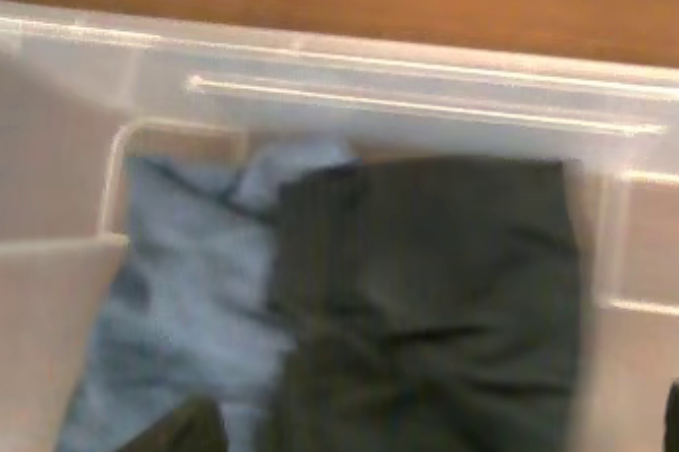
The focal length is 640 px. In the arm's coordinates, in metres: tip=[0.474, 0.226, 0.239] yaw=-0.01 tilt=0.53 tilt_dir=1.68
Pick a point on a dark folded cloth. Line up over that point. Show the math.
Dark folded cloth: pixel (426, 333)
Going straight down, the gripper lands at: (450, 311)
Gap right in the picture ≈ -0.012 m
Gap up in the picture ≈ -0.010 m
Picture right, in the arm's axes = (cos(yaw), sin(yaw)) = (cos(-0.01), sin(-0.01)) = (1.000, -0.010)
Picture up, in the arm's axes = (-sin(yaw), cos(yaw)) = (0.010, 1.000)
Move = gap right × picture right + gap up × picture up = -0.012 × (1.000, -0.010) + (-0.010) × (0.010, 1.000) = (-0.012, -0.010) m
New position = tip + move = (0.474, 0.226) + (-0.012, -0.010) = (0.462, 0.216) m
Length of the move = √((-0.012)² + (-0.010)²) = 0.016 m
Lined up already (within 0.02 m)? 0.016 < 0.02, so yes
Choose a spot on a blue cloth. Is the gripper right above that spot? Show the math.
Blue cloth: pixel (170, 333)
Going straight down, the gripper lands at: (450, 311)
Gap right in the picture ≈ -0.132 m
Gap up in the picture ≈ -0.011 m
Picture right, in the arm's axes = (cos(yaw), sin(yaw)) = (cos(-0.01), sin(-0.01)) = (1.000, -0.010)
Picture up, in the arm's axes = (-sin(yaw), cos(yaw)) = (0.010, 1.000)
Move = gap right × picture right + gap up × picture up = -0.132 × (1.000, -0.010) + (-0.011) × (0.010, 1.000) = (-0.132, -0.010) m
New position = tip + move = (0.474, 0.226) + (-0.132, -0.010) = (0.342, 0.216) m
Length of the move = √((-0.132)² + (-0.010)²) = 0.132 m
Lined up (within 0.02 m)? 0.132 ≥ 0.02, so no
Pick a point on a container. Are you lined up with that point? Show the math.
Container: pixel (445, 75)
Going straight down, the gripper lands at: (450, 311)
Gap right in the picture ≈ 0.000 m
Gap up in the picture ≈ 0.088 m
Picture right, in the arm's axes = (cos(yaw), sin(yaw)) = (cos(-0.01), sin(-0.01)) = (1.000, -0.010)
Picture up, in the arm's axes = (-sin(yaw), cos(yaw)) = (0.010, 1.000)
Move = gap right × picture right + gap up × picture up = 0.000 × (1.000, -0.010) + 0.088 × (0.010, 1.000) = (0.001, 0.088) m
New position = tip + move = (0.474, 0.226) + (0.001, 0.088) = (0.475, 0.314) m
Length of the move = √(0.001² + 0.088²) = 0.088 m
Lined up (within 0.02 m)? 0.088 ≥ 0.02, so no
